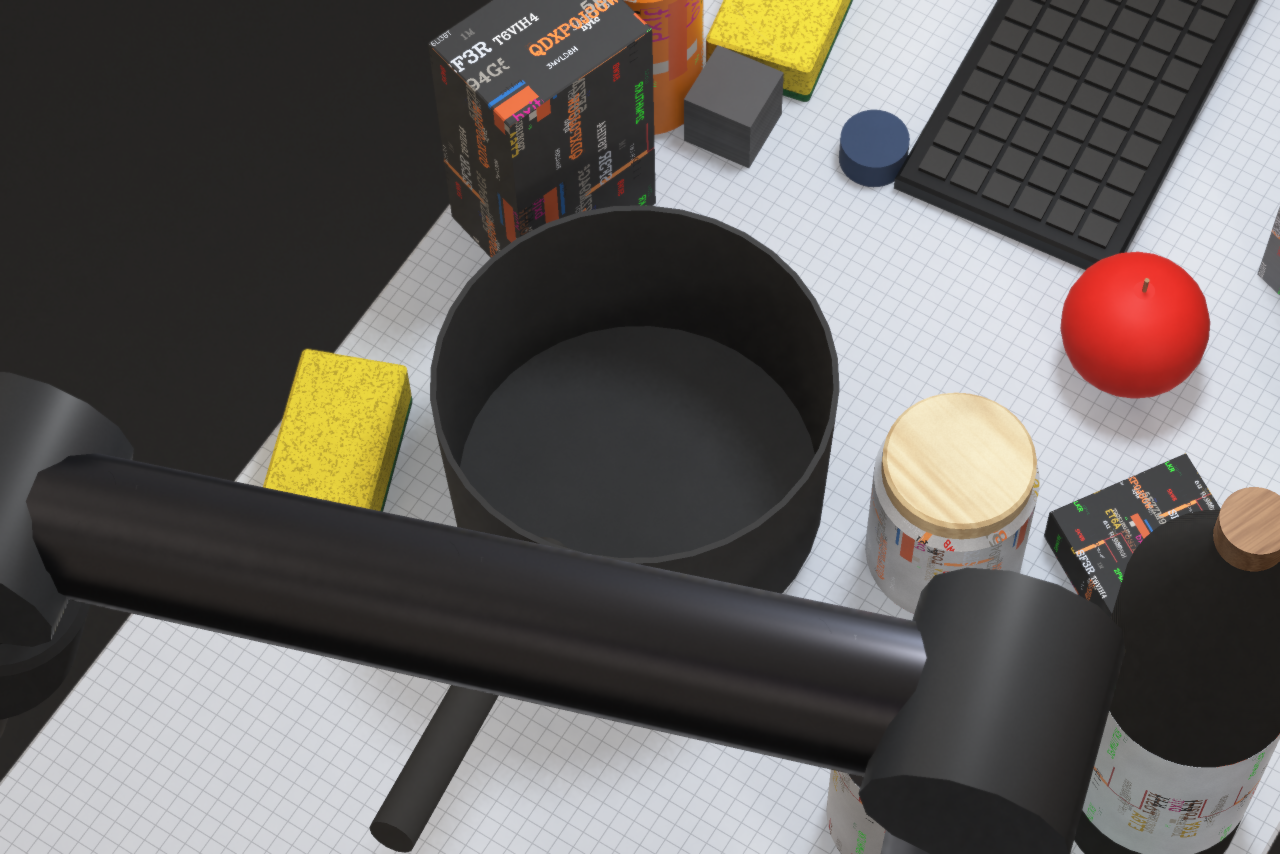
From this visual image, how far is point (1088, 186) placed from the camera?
1.585 metres

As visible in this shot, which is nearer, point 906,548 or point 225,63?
point 906,548

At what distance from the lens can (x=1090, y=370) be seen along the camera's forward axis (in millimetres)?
1507

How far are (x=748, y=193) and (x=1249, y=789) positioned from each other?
45.8 centimetres

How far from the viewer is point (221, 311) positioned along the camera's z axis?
2.352 metres

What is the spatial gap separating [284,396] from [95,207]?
24.4cm

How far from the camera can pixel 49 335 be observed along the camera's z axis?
7.692 ft

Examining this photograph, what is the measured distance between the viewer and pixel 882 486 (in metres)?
1.419

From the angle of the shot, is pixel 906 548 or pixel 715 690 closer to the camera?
pixel 715 690

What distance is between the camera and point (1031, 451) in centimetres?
140.8

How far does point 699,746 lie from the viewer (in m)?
1.453

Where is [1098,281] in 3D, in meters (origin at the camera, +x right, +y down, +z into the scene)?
(0.236, -0.075, 1.501)

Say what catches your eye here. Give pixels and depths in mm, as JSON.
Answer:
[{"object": "block", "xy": [733, 106], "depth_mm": 1585}, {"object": "box", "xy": [544, 114], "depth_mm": 1448}]

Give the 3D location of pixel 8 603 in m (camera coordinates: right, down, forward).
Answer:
(-0.197, 0.055, 0.909)

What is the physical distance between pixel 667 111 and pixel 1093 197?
23.7cm

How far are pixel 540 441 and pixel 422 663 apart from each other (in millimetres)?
661

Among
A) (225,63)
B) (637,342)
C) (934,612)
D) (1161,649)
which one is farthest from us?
(225,63)

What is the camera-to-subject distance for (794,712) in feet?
2.728
